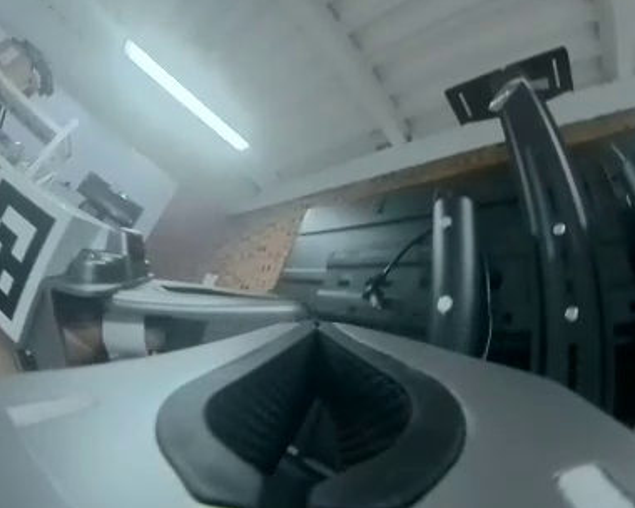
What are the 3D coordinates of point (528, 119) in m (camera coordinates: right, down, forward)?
(0.299, -0.174, 0.256)

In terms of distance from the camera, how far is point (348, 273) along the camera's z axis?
0.432 meters

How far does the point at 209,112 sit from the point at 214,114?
0.039m

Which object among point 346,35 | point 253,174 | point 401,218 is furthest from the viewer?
point 253,174

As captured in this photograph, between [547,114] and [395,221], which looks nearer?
[547,114]

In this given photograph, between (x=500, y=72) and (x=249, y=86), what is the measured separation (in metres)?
1.916

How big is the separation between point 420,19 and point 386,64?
14.04 inches

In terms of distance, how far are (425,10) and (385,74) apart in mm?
482

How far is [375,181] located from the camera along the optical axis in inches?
63.71

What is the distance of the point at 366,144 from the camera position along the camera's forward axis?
1.901 metres

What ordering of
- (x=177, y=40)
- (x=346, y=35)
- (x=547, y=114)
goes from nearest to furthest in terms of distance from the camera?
(x=547, y=114) < (x=346, y=35) < (x=177, y=40)

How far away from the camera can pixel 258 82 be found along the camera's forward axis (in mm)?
1630

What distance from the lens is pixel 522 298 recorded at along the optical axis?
223mm

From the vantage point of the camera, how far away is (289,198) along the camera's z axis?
7.517ft

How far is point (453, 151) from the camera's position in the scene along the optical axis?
1.281m

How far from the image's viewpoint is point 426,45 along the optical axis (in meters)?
1.089

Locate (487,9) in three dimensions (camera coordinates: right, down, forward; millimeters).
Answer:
(921, -1239, 781)

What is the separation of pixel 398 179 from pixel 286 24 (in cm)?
123.9

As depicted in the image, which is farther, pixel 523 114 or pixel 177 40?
pixel 177 40

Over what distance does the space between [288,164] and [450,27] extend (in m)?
1.856

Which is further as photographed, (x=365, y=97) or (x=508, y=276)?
(x=365, y=97)

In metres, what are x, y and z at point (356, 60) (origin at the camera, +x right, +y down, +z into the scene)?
(0.243, -1.156, 1.233)

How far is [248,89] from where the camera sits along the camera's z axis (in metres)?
1.710
